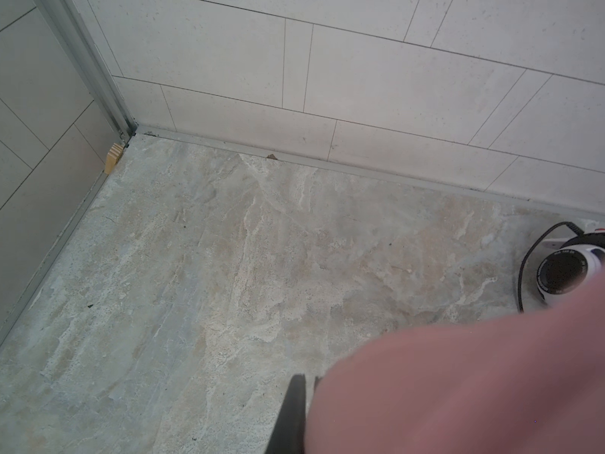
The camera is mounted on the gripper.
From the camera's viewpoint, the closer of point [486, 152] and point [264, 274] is point [264, 274].
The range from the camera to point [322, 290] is 37.0cm.
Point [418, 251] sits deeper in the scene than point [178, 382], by 12.3cm.
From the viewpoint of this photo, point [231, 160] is 47.3cm away.
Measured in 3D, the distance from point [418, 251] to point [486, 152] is 21.8cm.
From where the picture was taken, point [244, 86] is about 43.1cm away.
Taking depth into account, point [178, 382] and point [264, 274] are 16.0cm apart.
